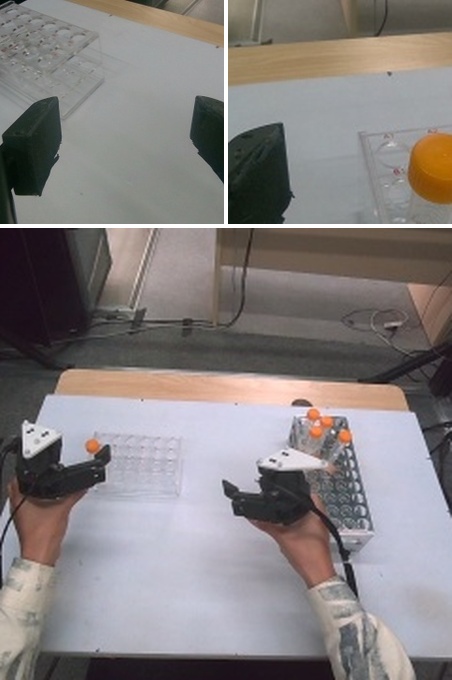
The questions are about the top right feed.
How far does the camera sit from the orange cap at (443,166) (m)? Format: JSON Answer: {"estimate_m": 0.101}
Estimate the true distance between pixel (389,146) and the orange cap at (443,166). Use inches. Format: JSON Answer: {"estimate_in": 3.0}
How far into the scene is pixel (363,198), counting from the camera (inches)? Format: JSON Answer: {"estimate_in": 9.3}
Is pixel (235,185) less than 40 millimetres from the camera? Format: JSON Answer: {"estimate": false}
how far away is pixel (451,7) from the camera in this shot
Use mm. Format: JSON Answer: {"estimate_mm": 1995}
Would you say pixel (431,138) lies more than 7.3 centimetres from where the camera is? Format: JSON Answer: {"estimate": true}
